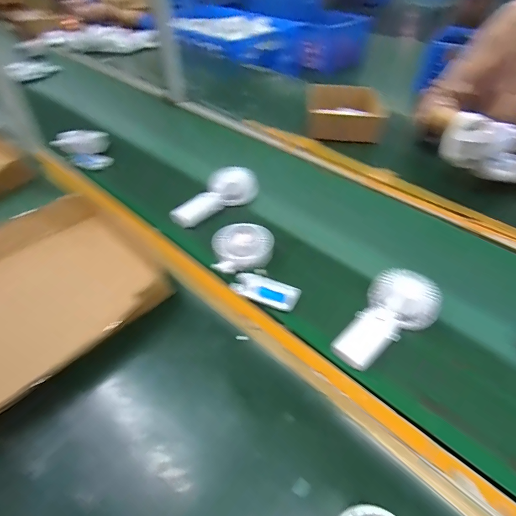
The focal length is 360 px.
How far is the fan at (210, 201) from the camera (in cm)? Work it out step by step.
Edge pixels: (169, 215), (256, 176)
Actual span ≈ 19.1 cm
Apparent span = √((256 − 169)² + (215 − 176)²) = 95 px
Distance = focal length × actual span / apparent span = 360 × 19.1 / 95 = 72.4 cm
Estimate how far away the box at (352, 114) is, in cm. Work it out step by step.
Edge pixels: (307, 114), (388, 114)
Actual span ≈ 22.4 cm
Apparent span = 388 − 307 = 81 px
Distance = focal length × actual span / apparent span = 360 × 22.4 / 81 = 99.6 cm
